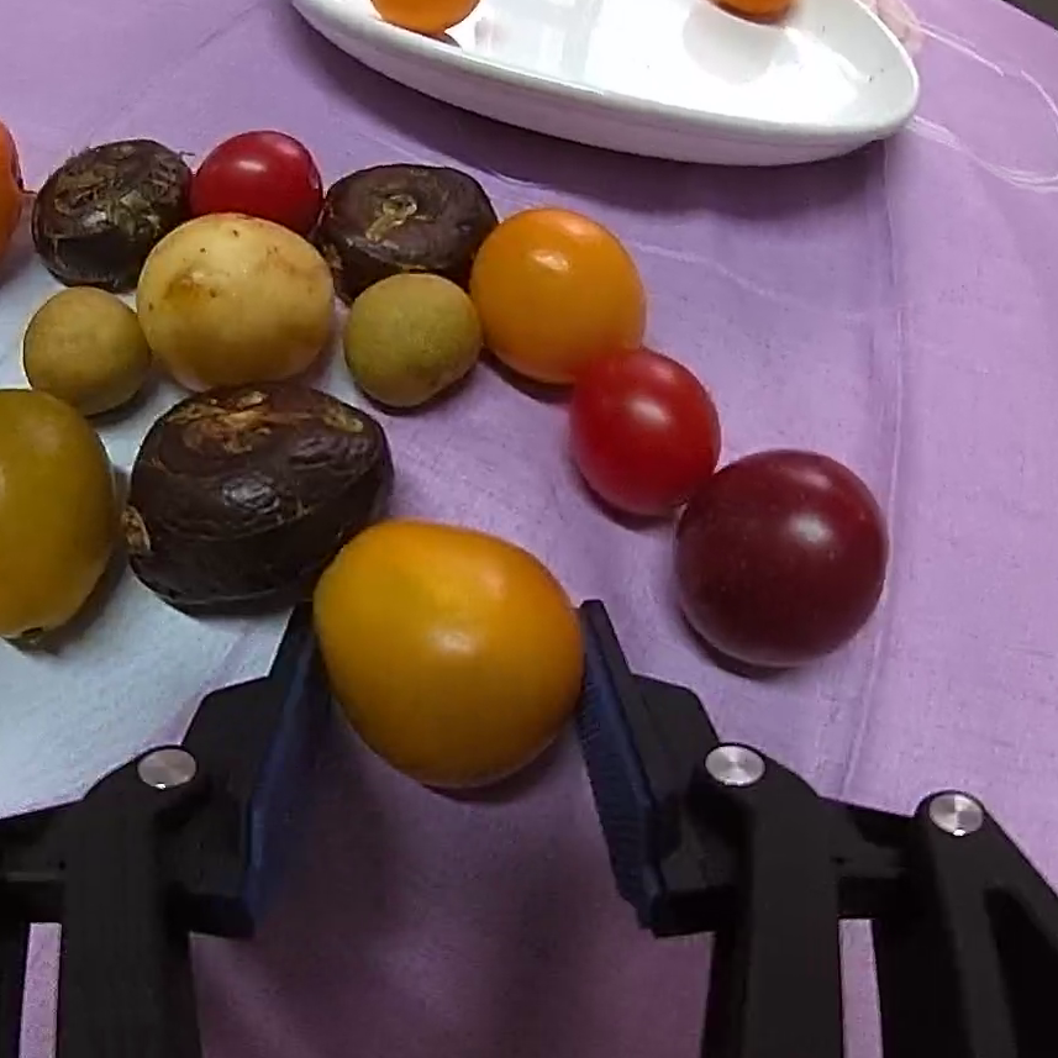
> Does the yellow-orange tomato at column 451, row 648 have a width larger than 0.03 m?
a: Yes
b: No
a
> Not the pixel distance, the real one: how far is the yellow-orange tomato at column 451, row 648 from the plate at column 595, row 35?
a: 0.111 m
b: 0.051 m
c: 0.243 m
d: 0.532 m
c
> Give me the range from the camera to the yellow-orange tomato at column 451, row 648.
a: 0.097 m
b: 0.021 m
c: 0.045 m
d: 0.208 m
a
> Depth of the plate from the viewer?
a: 0.254 m
b: 0.562 m
c: 0.378 m
d: 0.837 m
a
